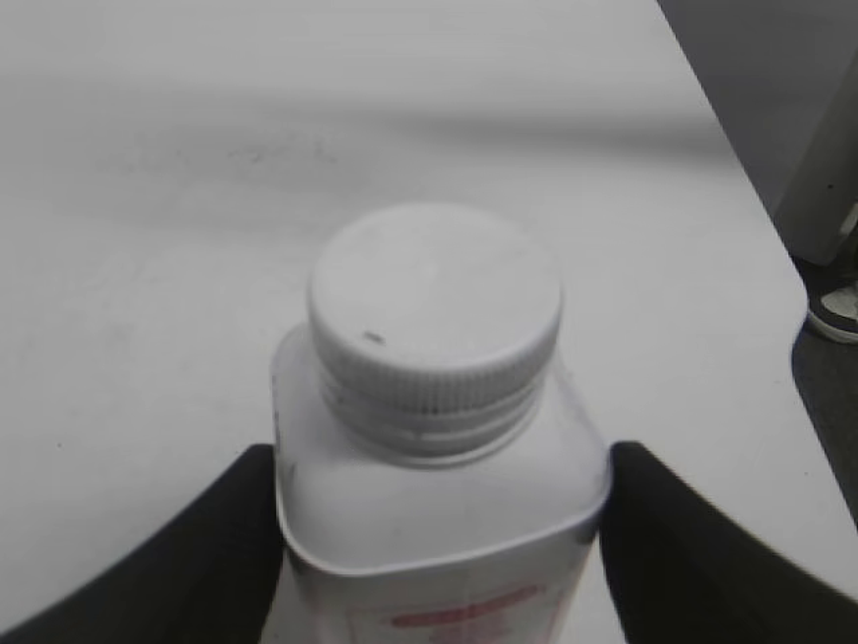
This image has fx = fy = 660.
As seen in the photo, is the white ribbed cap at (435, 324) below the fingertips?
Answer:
No.
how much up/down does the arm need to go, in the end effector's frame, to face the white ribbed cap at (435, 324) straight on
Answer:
Jog 0.039 metres up.
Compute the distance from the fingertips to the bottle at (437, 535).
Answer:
approx 0.021 metres
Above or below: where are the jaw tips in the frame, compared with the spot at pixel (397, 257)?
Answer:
In the frame, the jaw tips are below the spot at pixel (397, 257).
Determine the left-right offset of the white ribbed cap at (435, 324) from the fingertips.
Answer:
From here, 0.002 metres to the left.
